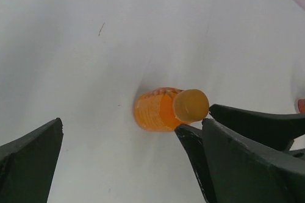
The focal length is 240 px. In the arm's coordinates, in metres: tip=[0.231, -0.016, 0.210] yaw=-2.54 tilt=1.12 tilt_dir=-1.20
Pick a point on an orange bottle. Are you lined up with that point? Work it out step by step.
Orange bottle: at (152, 111)
Spot straight below the gripper: (71, 131)
Gap right in the image ≈ 0.096 m
Gap up in the image ≈ 0.025 m
Image right, in the arm's axes = (cos(yaw), sin(yaw)) = (cos(-2.54), sin(-2.54)) = (-0.824, -0.566)
Image up, in the arm's axes = (-sin(yaw), cos(yaw)) = (0.566, -0.824)
Move = gap right × image right + gap up × image up = 0.096 × (-0.824, -0.566) + 0.025 × (0.566, -0.824) = (-0.065, -0.075) m
New position = tip + move = (0.231, -0.016) + (-0.065, -0.075) = (0.166, -0.091) m
Distance to move = √((-0.065)² + (-0.075)²) = 0.099 m
Lined up (within 0.02 m)? 0.099 ≥ 0.02, so no
